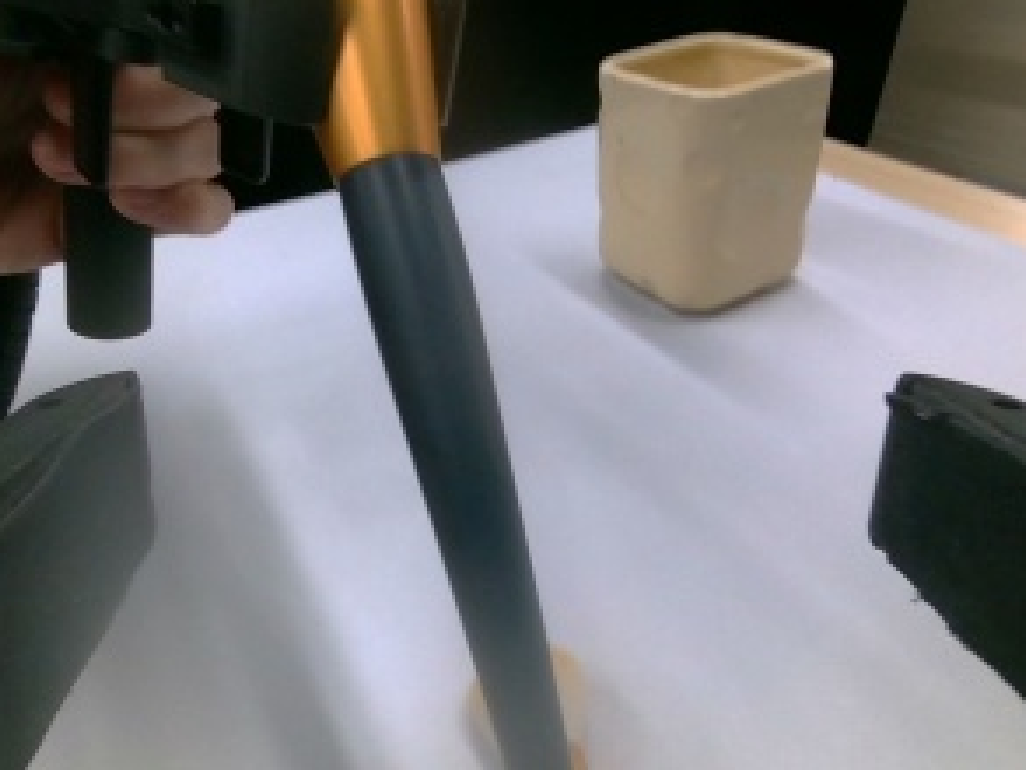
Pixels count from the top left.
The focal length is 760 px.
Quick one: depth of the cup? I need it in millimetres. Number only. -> 304
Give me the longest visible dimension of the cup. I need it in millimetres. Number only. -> 137
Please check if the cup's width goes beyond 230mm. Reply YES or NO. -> NO
